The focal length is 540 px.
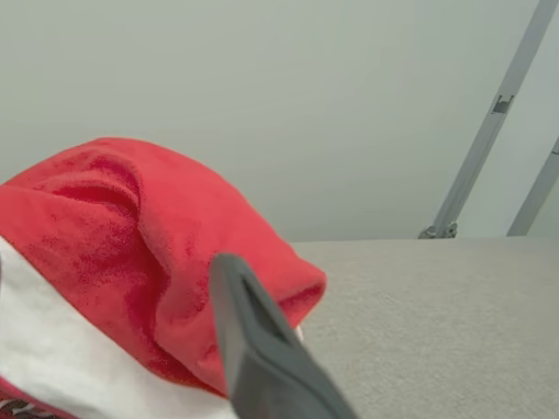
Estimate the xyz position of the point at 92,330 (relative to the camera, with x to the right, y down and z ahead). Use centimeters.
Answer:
(-6.5, 4.3, 18.1)

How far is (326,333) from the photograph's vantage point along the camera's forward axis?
1.302 ft

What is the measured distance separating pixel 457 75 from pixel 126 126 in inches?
26.37

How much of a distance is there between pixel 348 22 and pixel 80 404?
813 millimetres

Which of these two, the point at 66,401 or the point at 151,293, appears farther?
the point at 151,293

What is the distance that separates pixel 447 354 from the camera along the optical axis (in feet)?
1.389

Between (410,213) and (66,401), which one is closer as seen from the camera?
(66,401)

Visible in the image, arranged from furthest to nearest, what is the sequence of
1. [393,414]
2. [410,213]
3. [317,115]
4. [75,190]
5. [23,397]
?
1. [410,213]
2. [317,115]
3. [393,414]
4. [75,190]
5. [23,397]

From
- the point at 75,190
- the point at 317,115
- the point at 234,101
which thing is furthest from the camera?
the point at 317,115

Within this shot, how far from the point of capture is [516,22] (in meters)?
1.159

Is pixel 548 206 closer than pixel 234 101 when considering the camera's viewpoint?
No

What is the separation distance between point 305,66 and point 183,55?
21.8cm

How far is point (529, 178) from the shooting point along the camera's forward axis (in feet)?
3.483

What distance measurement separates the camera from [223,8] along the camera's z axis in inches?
28.62

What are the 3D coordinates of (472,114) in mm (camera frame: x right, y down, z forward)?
(360, -183, 1217)

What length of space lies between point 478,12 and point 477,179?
0.296 meters

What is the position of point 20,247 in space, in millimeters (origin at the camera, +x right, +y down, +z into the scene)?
(-88, 13, 171)

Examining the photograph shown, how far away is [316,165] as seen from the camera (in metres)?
0.999

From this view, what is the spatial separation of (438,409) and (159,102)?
0.523m

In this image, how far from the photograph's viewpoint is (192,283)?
174 millimetres

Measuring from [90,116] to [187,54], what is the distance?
155 mm

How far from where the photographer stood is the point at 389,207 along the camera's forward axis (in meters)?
1.200

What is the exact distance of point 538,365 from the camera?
448 millimetres
